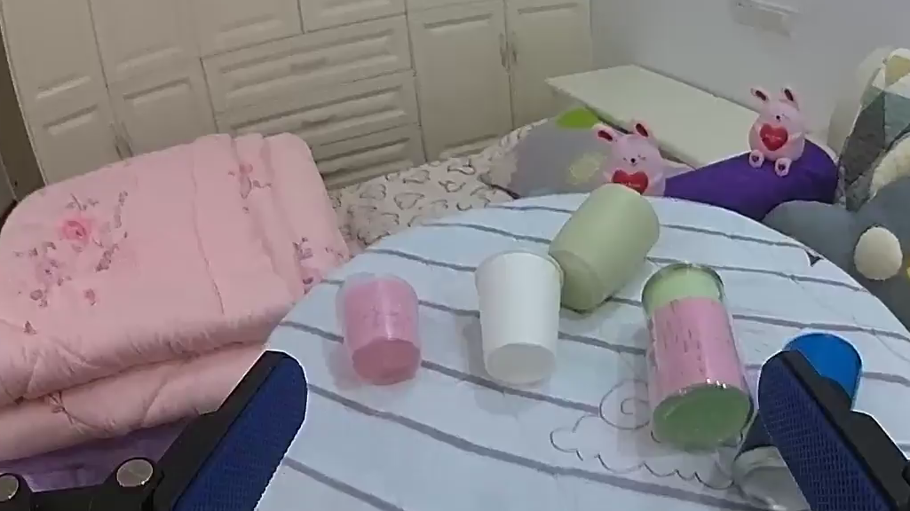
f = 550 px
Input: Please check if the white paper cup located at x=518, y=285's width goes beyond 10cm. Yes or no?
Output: no
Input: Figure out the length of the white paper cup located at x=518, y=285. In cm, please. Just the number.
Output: 10.3
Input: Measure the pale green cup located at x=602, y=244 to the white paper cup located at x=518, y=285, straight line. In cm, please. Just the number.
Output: 8.9
